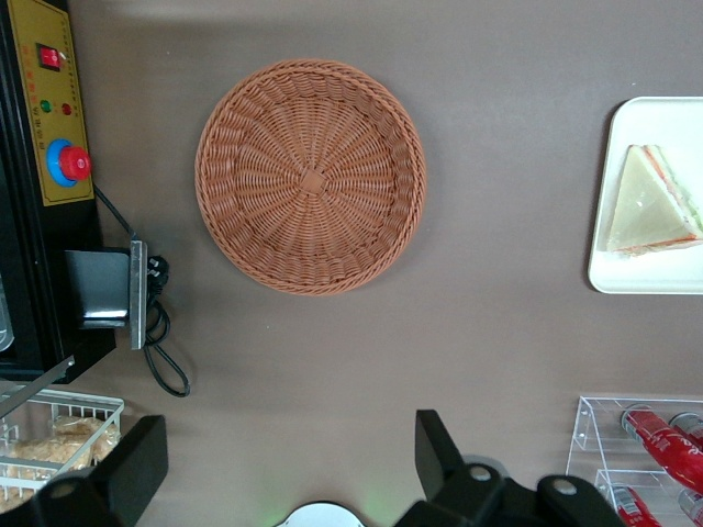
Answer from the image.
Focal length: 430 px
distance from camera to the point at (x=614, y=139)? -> The range from the camera to the point at (x=614, y=139) is 56.4 cm.
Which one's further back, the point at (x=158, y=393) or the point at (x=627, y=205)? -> Of the point at (x=158, y=393) and the point at (x=627, y=205), the one with the larger depth is the point at (x=158, y=393).
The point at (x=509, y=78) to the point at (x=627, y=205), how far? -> The Euclidean distance from the point at (x=509, y=78) to the point at (x=627, y=205) measures 24.0 cm.
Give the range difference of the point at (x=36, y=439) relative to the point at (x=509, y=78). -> The range offset of the point at (x=36, y=439) beyond the point at (x=509, y=78) is 16.0 cm.
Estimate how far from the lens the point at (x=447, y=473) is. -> In camera coordinates, the point at (x=447, y=473) has a depth of 11.3 cm.
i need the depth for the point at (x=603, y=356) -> The point at (x=603, y=356) is at a depth of 64.8 cm.
